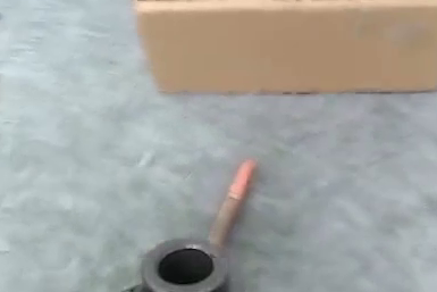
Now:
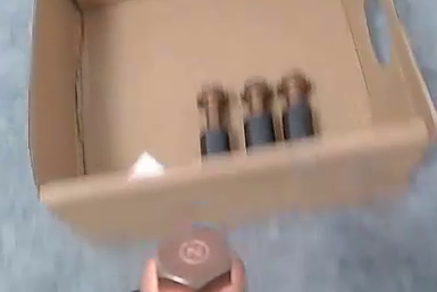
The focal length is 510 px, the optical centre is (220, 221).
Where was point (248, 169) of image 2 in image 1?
[310, 10]
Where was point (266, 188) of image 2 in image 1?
[320, 43]
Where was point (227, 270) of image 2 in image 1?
moved
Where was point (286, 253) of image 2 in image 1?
[324, 120]
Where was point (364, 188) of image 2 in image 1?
[405, 69]
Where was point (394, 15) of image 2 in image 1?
out of view
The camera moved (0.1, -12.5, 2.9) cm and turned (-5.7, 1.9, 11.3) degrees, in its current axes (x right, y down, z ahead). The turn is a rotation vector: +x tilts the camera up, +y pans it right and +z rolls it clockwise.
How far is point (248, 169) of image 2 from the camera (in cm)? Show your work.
In image 1: (310, 10)
Lens distortion: small
With the camera's turn undone = (310, 10) rotated by (5.7, -1.9, -11.3) degrees = (247, -64)
Parallax in y = -64 - 169 = -233 px
Pixels from centre = -64 - 221 = -285 px
Depth = (focal length * move down - pixels from centre * move ahead) / parallax = (510 * (-12.5) - (-285) * 2.9) / (-233) = (-6375 - (-826.5)) / (-233) = -5548.5 / (-233) = 23.8 cm
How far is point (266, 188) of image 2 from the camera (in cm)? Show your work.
In image 1: (320, 43)
Lens distortion: small
With the camera's turn undone = (320, 43) rotated by (5.7, -1.9, -11.3) degrees = (263, -30)
Parallax in y = -30 - 188 = -218 px
Pixels from centre = -30 - 221 = -251 px
Depth = (focal length * move down - pixels from centre * move ahead) / parallax = (510 * (-12.5) - (-251) * 2.9) / (-218) = (-6375 - (-727.9)) / (-218) = -5647.1 / (-218) = 25.9 cm
